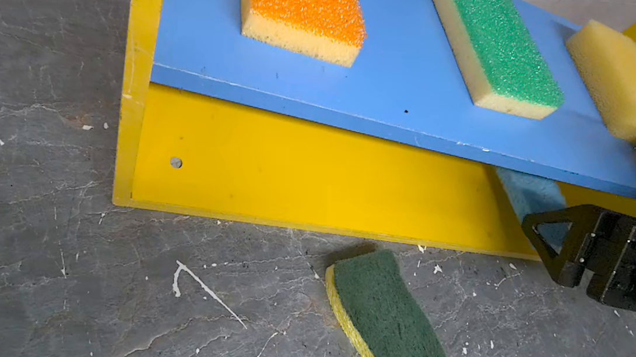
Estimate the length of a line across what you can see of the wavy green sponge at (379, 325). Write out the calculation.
Physical size ≈ 6.8 cm
Edge pixels: (349, 339), (421, 308)
Apparent size = √((421 - 349)² + (339 - 308)²) = 78 px
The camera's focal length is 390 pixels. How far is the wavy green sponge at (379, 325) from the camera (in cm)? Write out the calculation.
Depth = focal length · physical size / apparent size = 390 · 6.8 / 78 = 34.0 cm
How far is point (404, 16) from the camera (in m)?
0.290
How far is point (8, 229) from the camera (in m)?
0.263
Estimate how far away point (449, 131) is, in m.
0.248
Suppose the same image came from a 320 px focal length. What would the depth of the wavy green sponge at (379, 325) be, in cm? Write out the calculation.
Depth = focal length · physical size / apparent size = 320 · 6.8 / 78 = 27.9 cm
